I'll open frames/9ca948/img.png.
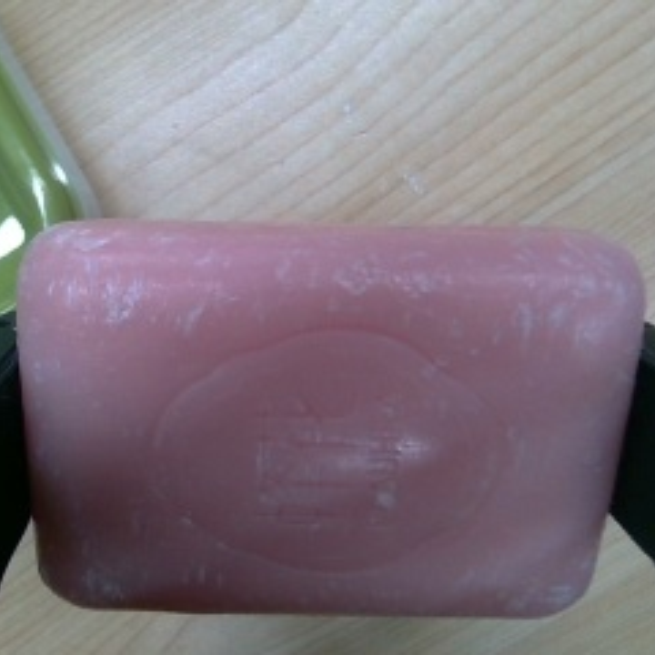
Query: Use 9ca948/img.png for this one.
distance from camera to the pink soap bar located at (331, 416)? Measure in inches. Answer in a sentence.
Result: Its depth is about 2.8 inches.
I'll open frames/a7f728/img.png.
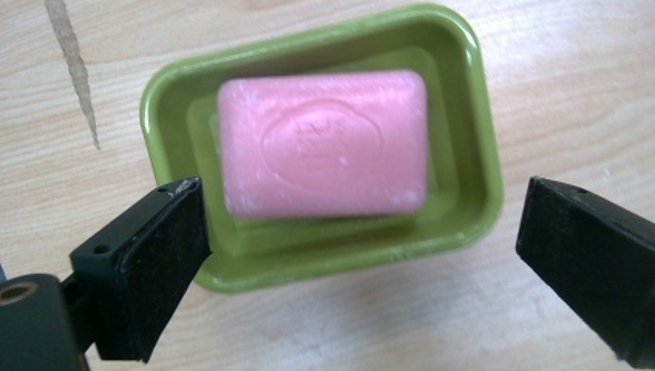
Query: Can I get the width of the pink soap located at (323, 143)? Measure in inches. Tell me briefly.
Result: Best guess: 2.0 inches.
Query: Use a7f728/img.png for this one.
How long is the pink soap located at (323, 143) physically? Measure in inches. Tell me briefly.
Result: 2.9 inches, roughly.
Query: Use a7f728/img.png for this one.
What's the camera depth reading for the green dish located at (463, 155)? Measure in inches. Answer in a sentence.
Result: It's about 5.3 inches away.
